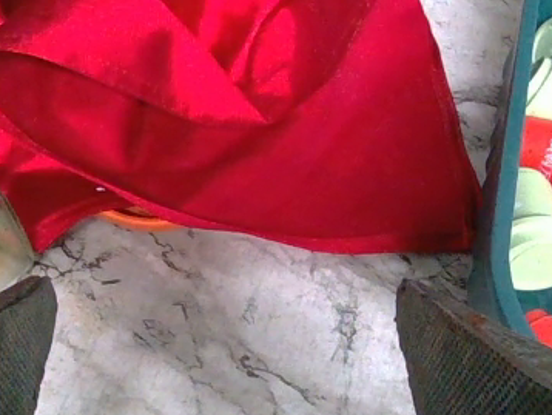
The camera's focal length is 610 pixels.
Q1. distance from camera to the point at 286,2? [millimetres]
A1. 262 mm

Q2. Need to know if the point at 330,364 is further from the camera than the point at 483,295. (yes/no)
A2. Yes

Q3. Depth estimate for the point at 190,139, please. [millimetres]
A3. 254 mm

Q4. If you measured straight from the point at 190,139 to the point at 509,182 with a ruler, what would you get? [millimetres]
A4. 126 mm

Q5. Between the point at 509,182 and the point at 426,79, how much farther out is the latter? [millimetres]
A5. 113 mm

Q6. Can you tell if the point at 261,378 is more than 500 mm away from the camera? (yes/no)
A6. No

